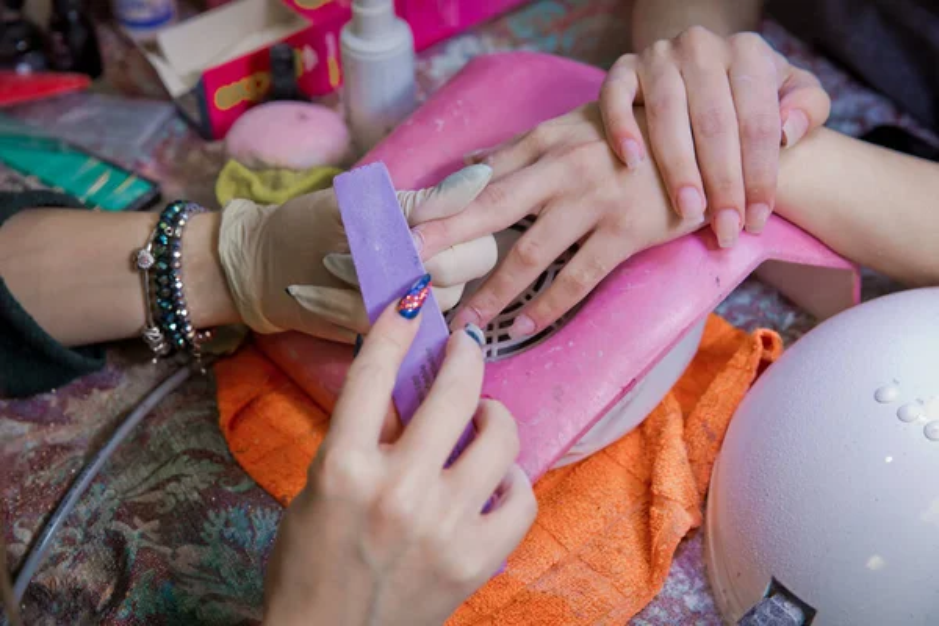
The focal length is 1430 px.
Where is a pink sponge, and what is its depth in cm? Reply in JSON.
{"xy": [288, 136], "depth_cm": 82.2}
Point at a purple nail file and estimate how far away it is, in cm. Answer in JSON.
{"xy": [390, 276], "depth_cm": 59.5}
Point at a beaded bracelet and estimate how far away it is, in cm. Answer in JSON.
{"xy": [168, 285], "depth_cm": 73.0}
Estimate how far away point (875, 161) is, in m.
0.728
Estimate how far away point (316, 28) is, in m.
0.902
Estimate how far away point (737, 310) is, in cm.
81.9
